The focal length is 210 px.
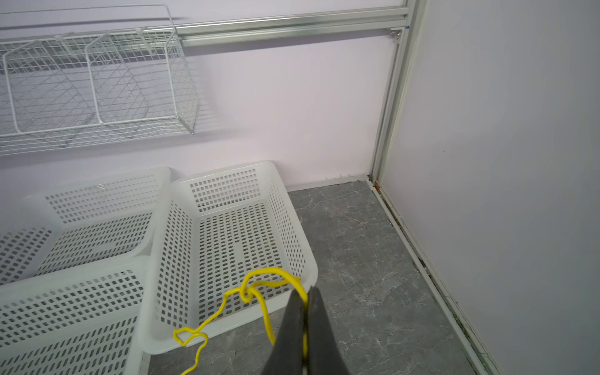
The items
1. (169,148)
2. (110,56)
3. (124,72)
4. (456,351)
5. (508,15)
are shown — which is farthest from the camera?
(169,148)

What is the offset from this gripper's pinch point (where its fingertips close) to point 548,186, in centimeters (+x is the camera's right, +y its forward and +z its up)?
(30.7, 16.7, 4.4)

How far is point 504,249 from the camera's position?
1.062ft

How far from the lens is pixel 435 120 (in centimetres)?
42.5

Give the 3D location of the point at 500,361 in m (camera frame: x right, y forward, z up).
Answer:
(0.329, 0.350, -0.283)

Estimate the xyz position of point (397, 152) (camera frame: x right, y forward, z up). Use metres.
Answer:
(0.254, 0.568, 0.072)

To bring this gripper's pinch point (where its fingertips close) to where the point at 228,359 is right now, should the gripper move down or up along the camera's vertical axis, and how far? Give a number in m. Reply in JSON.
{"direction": "down", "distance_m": 0.226}

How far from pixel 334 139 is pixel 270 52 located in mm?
264

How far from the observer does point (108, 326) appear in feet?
1.262

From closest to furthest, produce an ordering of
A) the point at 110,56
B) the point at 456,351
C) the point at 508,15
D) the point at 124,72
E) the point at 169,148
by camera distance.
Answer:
1. the point at 508,15
2. the point at 456,351
3. the point at 110,56
4. the point at 124,72
5. the point at 169,148

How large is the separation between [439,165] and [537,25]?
0.231 m

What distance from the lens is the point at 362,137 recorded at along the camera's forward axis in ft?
2.015

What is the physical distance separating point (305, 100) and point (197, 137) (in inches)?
11.29

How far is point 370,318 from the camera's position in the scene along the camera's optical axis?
1.254ft

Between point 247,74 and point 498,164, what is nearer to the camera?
point 498,164

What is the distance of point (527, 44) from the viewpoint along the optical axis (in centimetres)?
26.4

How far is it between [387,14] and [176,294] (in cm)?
62.8

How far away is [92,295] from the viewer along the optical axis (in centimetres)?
36.9

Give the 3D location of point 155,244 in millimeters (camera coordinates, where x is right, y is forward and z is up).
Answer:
(-267, 380, -108)

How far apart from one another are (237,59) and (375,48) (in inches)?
12.03

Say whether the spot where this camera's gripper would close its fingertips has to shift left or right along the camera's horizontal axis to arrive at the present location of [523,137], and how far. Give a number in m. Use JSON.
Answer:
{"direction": "right", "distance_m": 0.296}

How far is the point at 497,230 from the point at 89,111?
0.793 m

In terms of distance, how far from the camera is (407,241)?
500 millimetres

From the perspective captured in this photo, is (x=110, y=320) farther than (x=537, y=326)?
Yes

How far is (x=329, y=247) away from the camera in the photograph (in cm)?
48.9

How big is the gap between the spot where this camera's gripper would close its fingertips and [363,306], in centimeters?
36.7

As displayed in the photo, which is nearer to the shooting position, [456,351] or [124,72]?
[456,351]
